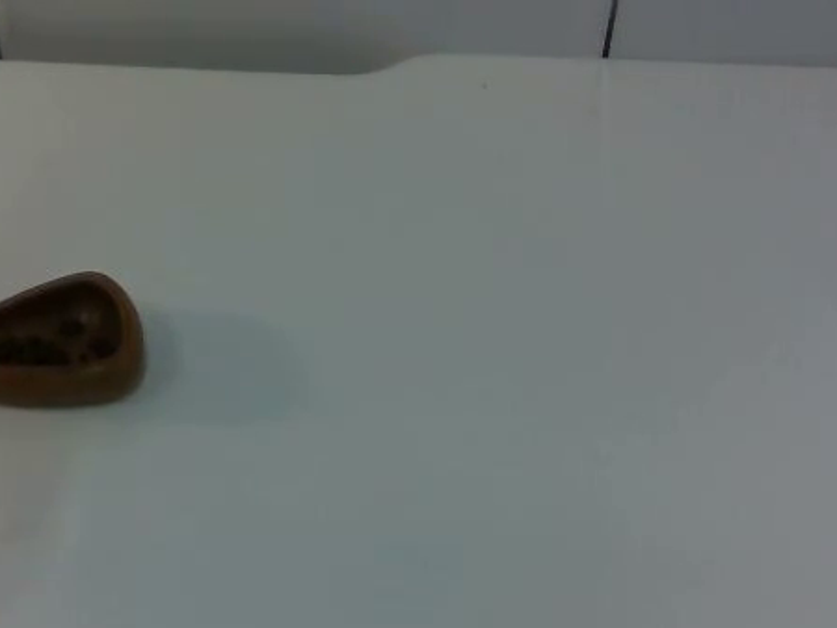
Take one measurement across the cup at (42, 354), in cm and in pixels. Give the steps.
Real size ≈ 5.9 cm
Endpoints: (40, 284), (44, 407)
Apparent size = √((44 - 40)² + (407 - 284)²) = 123 px
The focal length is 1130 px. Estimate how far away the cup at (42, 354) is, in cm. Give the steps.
Distance = focal length · real size / apparent size = 1130 · 5.9 / 123 = 54.2 cm
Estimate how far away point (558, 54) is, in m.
0.716
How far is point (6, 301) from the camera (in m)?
0.537
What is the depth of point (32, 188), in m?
0.649
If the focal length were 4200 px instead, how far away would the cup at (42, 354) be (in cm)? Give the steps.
Distance = focal length · real size / apparent size = 4200 · 5.9 / 123 = 201.5 cm
